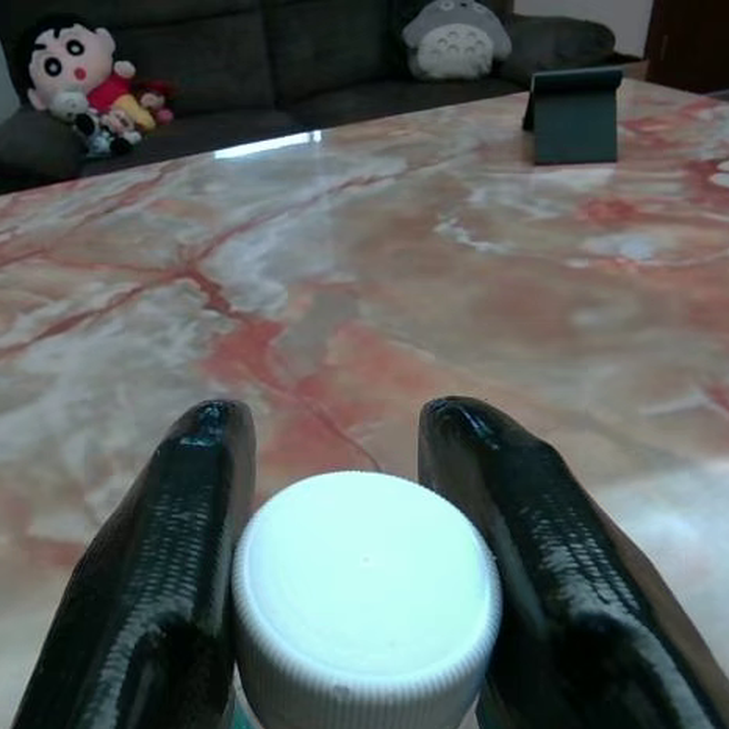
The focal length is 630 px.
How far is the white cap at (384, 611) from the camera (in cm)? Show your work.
Actual size ~ 2.6 cm
Edges: (237, 611), (499, 611)
Size in pixels = 499 - 237 = 262 px
Distance = focal length * actual size / size in pixels = 630 * 2.6 / 262 = 6.3 cm
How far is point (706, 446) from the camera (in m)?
0.251
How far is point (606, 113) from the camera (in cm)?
52.8
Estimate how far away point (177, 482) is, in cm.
6.8
